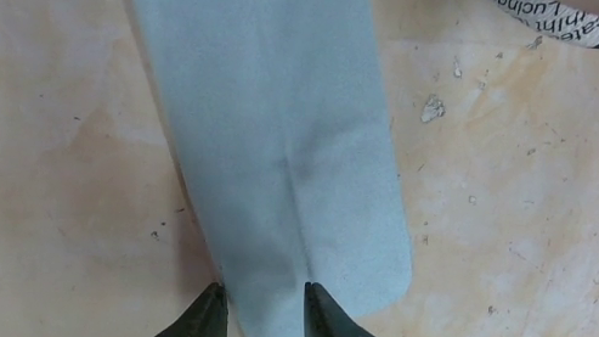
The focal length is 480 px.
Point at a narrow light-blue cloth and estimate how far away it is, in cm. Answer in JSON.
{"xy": [269, 124], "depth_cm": 13.9}
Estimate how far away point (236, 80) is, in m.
0.132
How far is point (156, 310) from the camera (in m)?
0.148
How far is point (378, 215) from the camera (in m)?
0.161
